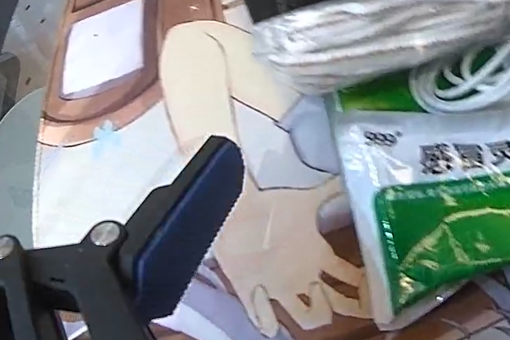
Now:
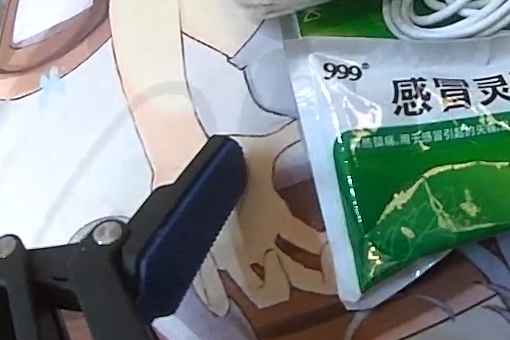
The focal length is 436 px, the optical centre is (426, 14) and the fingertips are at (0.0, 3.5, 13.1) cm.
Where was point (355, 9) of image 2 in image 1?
[387, 83]
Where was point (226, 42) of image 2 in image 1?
[272, 108]
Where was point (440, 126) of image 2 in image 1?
[459, 182]
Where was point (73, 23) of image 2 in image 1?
[124, 81]
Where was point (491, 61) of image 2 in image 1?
[501, 128]
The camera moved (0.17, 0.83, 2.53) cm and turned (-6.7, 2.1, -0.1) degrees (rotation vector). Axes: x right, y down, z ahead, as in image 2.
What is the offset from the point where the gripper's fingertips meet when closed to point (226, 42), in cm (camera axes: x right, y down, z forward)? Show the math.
Match in image 1: (272, 108)
Lens distortion: too large to triangulate
Depth ≈ 14.0 cm
Right of the camera ≈ -6.9 cm
Down from the camera ≈ 1.0 cm
Offset = (right, down, depth) − fingertips = (-6.9, 1.0, 14.0) − (0.0, 3.5, 13.1) = (-6.9, -2.5, 0.9) cm
Between the fingers? no
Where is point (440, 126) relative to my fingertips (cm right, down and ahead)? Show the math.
Match in image 1: (459, 182)
Lens distortion: small
Corrected for the turn = (459, 182) rotated by (6.7, -2.1, 0.1) degrees = (442, 125)
Shift in x = 442 − 440 = 2 px, too small to triangulate
Depth ≈ 9.8 cm
Right of the camera = (x − centre x) × depth / focal length = (440 − 426) × 9.8 / 436 = 0.3 cm
Down from the camera = (y − centre y) × depth / focal length = (126 − 14) × 9.8 / 436 = 2.5 cm
Offset = (right, down, depth) − fingertips = (0.3, 2.5, 9.8) − (0.0, 3.5, 13.1) = (0.3, -1.0, -3.3) cm
Between the fingers? maybe
